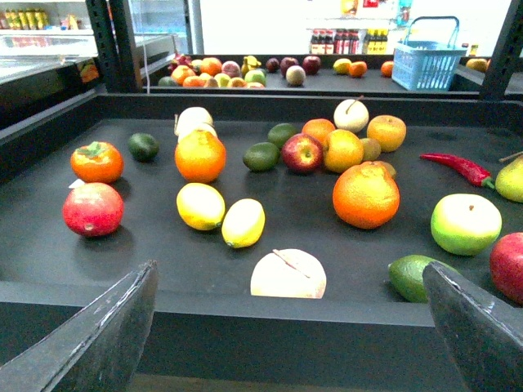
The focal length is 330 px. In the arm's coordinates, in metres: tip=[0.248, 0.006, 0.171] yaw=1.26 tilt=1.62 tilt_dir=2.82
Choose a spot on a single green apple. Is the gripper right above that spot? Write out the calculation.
Single green apple: at (466, 223)
Spot straight below the gripper: below the image
Error right in the image ≈ 0.255 m
Error up in the image ≈ 0.282 m
Image right, in the arm's axes = (cos(yaw), sin(yaw)) = (cos(1.26), sin(1.26)) = (0.306, 0.952)
Image up, in the arm's axes = (-sin(yaw), cos(yaw)) = (-0.952, 0.306)
Move = error right × image right + error up × image up = 0.255 × (0.306, 0.952) + 0.282 × (-0.952, 0.306) = (-0.190, 0.329) m
New position = tip + move = (0.248, 0.006) + (-0.190, 0.329) = (0.058, 0.335) m
Length of the move = √((-0.190)² + 0.329²) = 0.380 m
Lined up (within 0.02 m)? 0.380 ≥ 0.02, so no
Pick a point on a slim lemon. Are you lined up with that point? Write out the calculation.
Slim lemon: at (243, 223)
Spot straight below the gripper: below the image
Error right in the image ≈ -0.037 m
Error up in the image ≈ 0.311 m
Image right, in the arm's axes = (cos(yaw), sin(yaw)) = (cos(1.26), sin(1.26)) = (0.306, 0.952)
Image up, in the arm's axes = (-sin(yaw), cos(yaw)) = (-0.952, 0.306)
Move = error right × image right + error up × image up = -0.037 × (0.306, 0.952) + 0.311 × (-0.952, 0.306) = (-0.307, 0.060) m
New position = tip + move = (0.248, 0.006) + (-0.307, 0.060) = (-0.059, 0.066) m
Length of the move = √((-0.307)² + 0.060²) = 0.313 m
Lined up (within 0.02 m)? 0.313 ≥ 0.02, so no
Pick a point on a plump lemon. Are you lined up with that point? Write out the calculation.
Plump lemon: at (200, 207)
Spot straight below the gripper: below the image
Error right in the image ≈ -0.102 m
Error up in the image ≈ 0.345 m
Image right, in the arm's axes = (cos(yaw), sin(yaw)) = (cos(1.26), sin(1.26)) = (0.306, 0.952)
Image up, in the arm's axes = (-sin(yaw), cos(yaw)) = (-0.952, 0.306)
Move = error right × image right + error up × image up = -0.102 × (0.306, 0.952) + 0.345 × (-0.952, 0.306) = (-0.360, 0.008) m
New position = tip + move = (0.248, 0.006) + (-0.360, 0.008) = (-0.112, 0.014) m
Length of the move = √((-0.360)² + 0.008²) = 0.360 m
Lined up (within 0.02 m)? 0.360 ≥ 0.02, so no
